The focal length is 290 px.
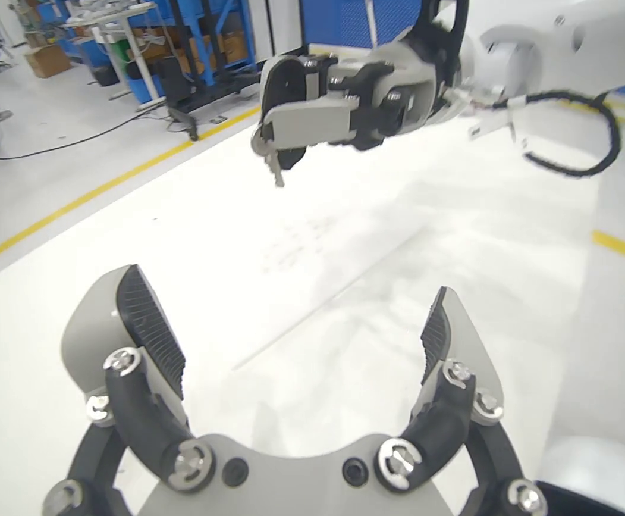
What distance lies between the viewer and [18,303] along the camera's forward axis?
30.7cm

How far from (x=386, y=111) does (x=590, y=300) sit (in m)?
1.492

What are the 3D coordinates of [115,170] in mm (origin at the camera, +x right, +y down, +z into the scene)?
(-1458, -649, 2043)

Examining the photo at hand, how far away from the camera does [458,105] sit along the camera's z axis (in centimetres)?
22.3

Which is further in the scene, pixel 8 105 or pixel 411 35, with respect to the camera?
pixel 8 105

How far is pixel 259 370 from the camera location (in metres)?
0.256

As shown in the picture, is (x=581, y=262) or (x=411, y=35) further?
(x=581, y=262)

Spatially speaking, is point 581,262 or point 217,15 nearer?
point 581,262

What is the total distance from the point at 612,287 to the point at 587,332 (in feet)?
0.971

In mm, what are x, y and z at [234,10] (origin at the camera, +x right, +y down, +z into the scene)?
(-754, -2383, 2730)

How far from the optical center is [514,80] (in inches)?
9.70

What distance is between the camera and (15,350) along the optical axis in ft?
0.879

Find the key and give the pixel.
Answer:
(276, 171)

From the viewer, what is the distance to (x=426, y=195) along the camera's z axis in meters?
0.419

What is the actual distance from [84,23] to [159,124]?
1.086m

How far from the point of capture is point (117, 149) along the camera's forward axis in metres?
2.268

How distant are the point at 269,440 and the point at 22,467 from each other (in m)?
0.213

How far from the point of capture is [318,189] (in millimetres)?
432
